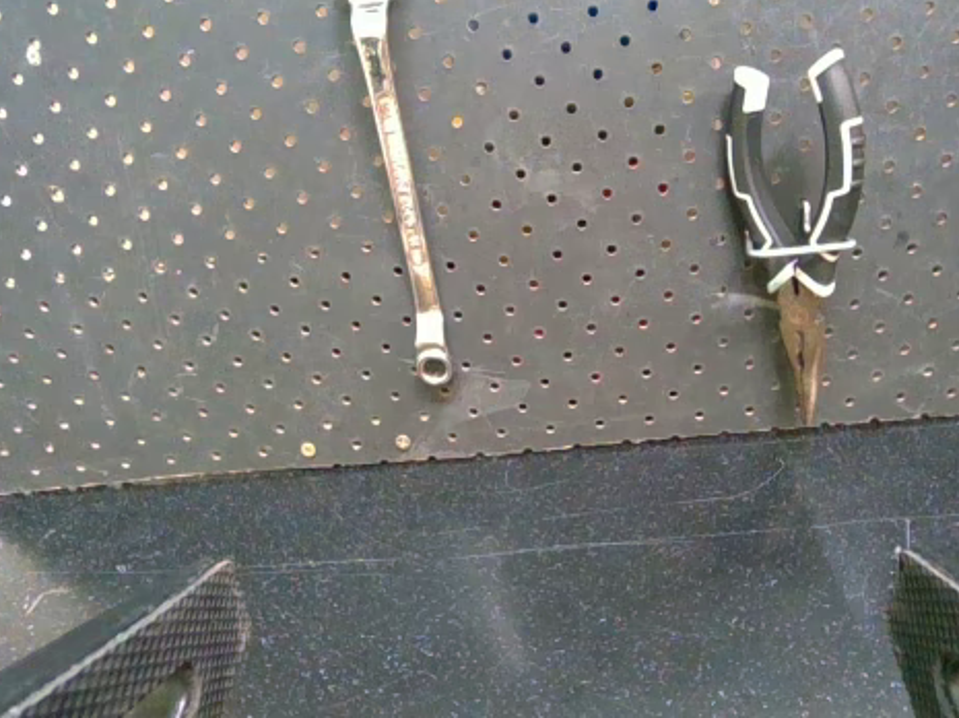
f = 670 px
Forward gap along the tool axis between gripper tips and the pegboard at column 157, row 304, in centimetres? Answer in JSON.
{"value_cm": 23}
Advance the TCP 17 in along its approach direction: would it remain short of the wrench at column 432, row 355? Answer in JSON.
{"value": false}
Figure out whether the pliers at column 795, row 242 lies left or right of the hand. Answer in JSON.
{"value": "right"}
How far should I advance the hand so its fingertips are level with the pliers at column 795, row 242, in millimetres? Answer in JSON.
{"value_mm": 237}
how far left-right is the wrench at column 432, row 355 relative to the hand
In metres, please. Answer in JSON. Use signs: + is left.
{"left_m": 0.07}
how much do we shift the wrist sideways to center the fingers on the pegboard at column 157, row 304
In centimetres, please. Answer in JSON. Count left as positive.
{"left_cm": 21}
